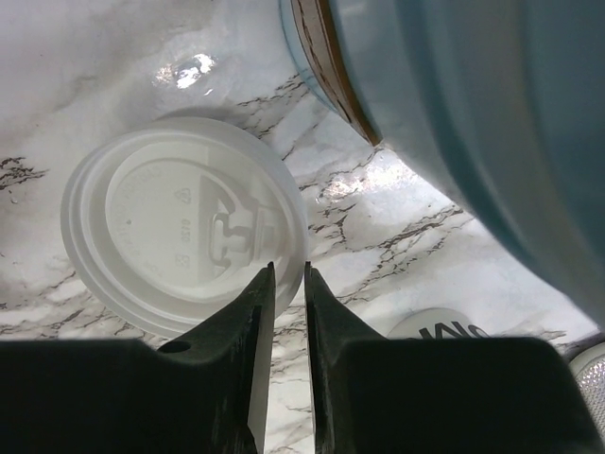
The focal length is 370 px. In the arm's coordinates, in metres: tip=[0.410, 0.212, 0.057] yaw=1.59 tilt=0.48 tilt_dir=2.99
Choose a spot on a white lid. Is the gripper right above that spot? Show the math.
White lid: at (177, 210)
Where the gripper would land: (289, 274)
Gap right in the picture ~ -0.043 m
Gap up in the picture ~ 0.027 m
Picture right, in the arm's axes = (cos(yaw), sin(yaw)) = (cos(1.59), sin(1.59)) = (-0.019, 1.000)
Picture up, in the arm's axes = (-sin(yaw), cos(yaw)) = (-1.000, -0.019)
Move = gap right * picture right + gap up * picture up = -0.043 * (-0.019, 1.000) + 0.027 * (-1.000, -0.019) = (-0.026, -0.044) m
Goal = tip + move = (0.410, 0.212) + (-0.026, -0.044) = (0.384, 0.168) m
Distance to move = sqrt((-0.026)**2 + (-0.044)**2) = 0.051 m
Lined up (within 0.02 m)? 0.051 >= 0.02, so no
